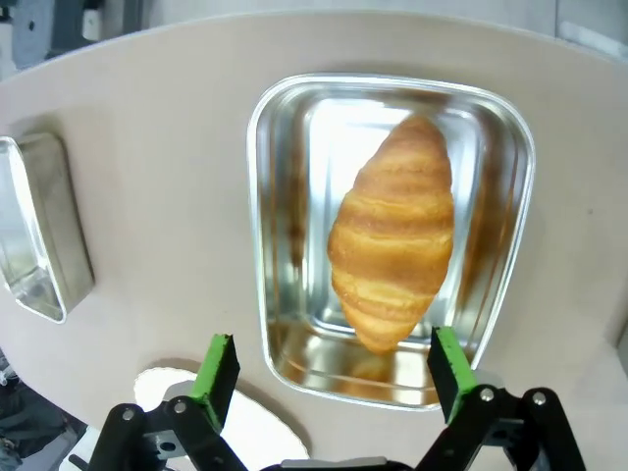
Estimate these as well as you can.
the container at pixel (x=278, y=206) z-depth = 189 millimeters
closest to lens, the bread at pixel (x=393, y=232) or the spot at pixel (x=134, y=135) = the bread at pixel (x=393, y=232)
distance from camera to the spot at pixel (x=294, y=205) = 210 millimeters
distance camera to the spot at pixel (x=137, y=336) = 331 millimeters
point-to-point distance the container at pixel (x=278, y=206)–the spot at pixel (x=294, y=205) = 23 millimeters
